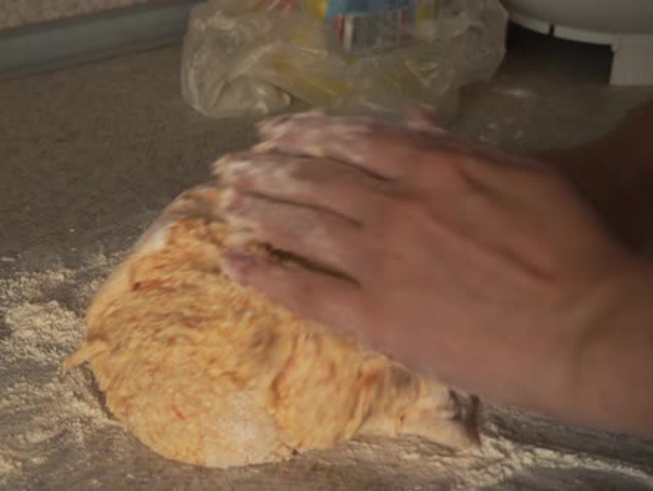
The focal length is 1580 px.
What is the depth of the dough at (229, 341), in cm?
54.1
